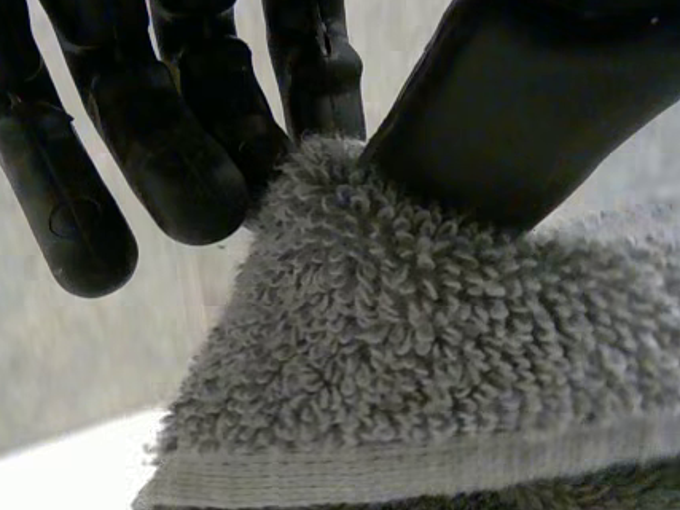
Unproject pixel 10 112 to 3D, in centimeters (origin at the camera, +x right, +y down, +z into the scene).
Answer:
(-6.3, -2.7, 11.5)

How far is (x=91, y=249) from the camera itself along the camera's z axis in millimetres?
113

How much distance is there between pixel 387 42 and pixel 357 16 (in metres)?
0.052

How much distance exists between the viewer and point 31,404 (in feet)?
2.109

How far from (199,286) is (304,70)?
1.999ft

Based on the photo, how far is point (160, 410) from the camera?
71.2cm

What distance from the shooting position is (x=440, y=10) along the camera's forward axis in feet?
2.736

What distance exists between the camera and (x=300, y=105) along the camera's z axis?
0.142 m

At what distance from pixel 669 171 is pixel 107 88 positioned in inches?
46.86

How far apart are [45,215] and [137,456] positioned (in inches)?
22.18

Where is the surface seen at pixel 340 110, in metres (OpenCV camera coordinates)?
(0.000, -0.032, 0.142)

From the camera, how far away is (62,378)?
0.657 metres

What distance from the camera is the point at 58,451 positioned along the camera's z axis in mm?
633

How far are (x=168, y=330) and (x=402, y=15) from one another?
1.591ft

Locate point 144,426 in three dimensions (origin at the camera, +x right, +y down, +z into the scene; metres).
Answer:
(-0.219, 0.191, 0.672)

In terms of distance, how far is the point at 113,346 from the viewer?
2.236ft

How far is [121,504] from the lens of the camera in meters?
0.529
